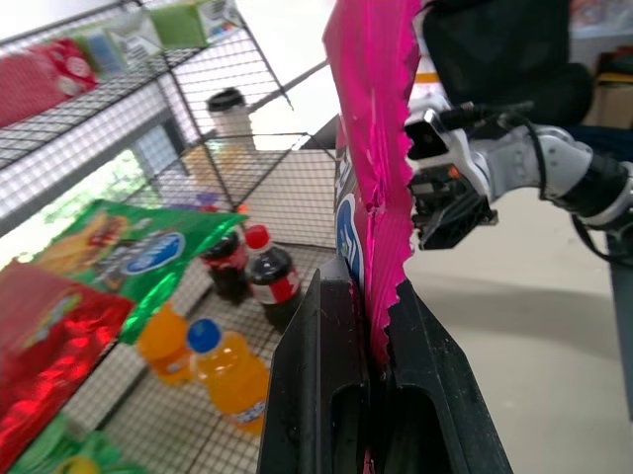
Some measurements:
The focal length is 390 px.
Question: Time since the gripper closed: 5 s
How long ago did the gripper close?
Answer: 5 seconds ago

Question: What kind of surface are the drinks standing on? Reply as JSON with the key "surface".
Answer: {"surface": "wire mesh shelf"}

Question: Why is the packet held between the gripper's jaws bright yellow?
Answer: It isn't yellow; it's pink.

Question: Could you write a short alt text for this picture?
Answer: A black gripper holds a bright pink packet beside a wire rack of snacks and drinks, with a robot arm in the background.

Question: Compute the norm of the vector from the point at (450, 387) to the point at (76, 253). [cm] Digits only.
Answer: 36.8

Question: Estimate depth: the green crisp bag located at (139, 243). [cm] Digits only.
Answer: 33.7

